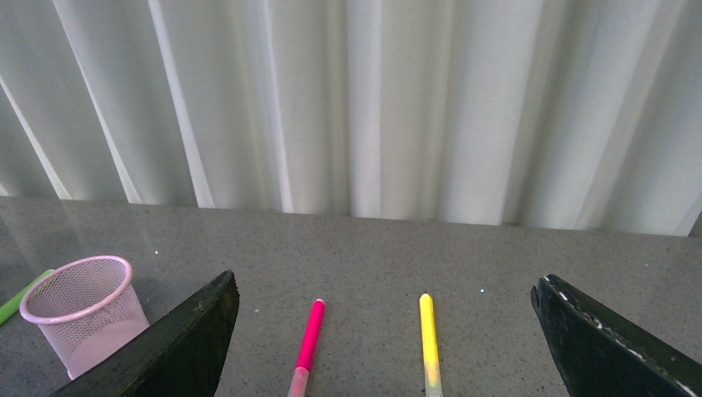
What colour is the mesh container on the left? -> The mesh container is light pink.
What shape is the opening of the mesh container? -> Round
60 cm: is the yellow marker near [427, 340] farther than that from the camera? Yes or no? -> no
How far from the camera would you say pixel [554, 125] is in cm? Leave out the unit. -> 60.8
Compute the depth of pixel [1, 260] in camera coordinates. Give it in cm. Leave out the unit. -> 60.2
What things can you see in this picture? -> There is a mesh cup, three coloured sticks that look like markers, a dark tabletop, a pale curtain and two black gripper fingers.
2024-05-14 09:12:47 INFO uploader: retry delay set to 3 s
What retry delay does the log line give? -> The retry delay is set to 3 s.
Which animal builds dams across streams out of branches and mud? -> A beaver
Say the depth of pixel [354, 67]. Give it in cm. Leave out the unit. -> 57.6
